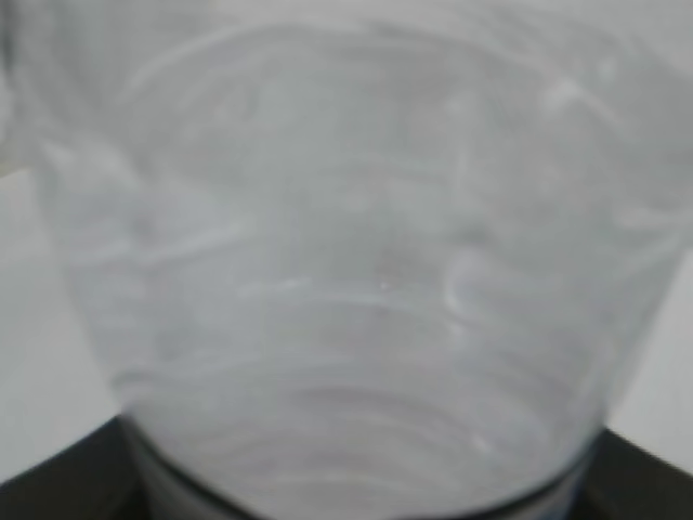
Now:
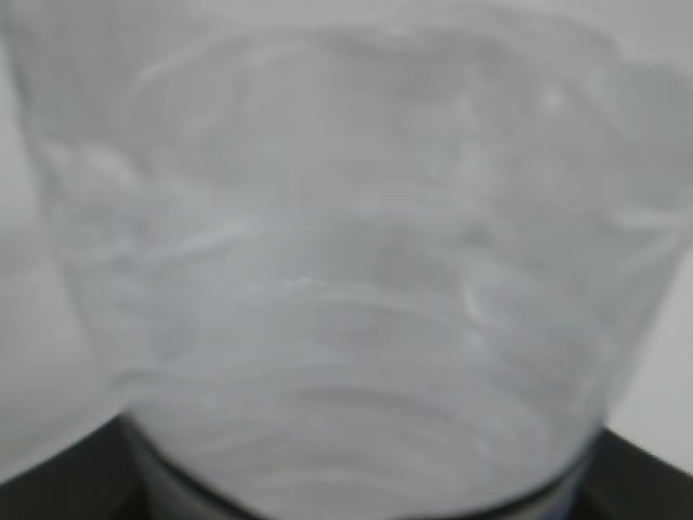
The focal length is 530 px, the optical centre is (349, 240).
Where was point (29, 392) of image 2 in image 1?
out of view
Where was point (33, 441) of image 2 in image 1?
out of view
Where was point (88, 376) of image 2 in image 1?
[6, 412]
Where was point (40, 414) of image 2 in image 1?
out of view
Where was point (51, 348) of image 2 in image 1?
out of view
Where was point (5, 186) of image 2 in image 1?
out of view
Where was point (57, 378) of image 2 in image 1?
out of view
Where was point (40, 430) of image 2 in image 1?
out of view
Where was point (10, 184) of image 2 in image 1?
out of view
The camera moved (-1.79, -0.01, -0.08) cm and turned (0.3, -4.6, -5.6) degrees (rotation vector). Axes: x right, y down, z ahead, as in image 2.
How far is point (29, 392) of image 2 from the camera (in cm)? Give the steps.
Match in image 1: out of view, so can't triangulate
Estimated depth ≈ 23.7 cm
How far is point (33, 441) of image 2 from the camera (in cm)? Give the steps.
Match in image 1: out of view, so can't triangulate
Estimated depth ≈ 21.9 cm
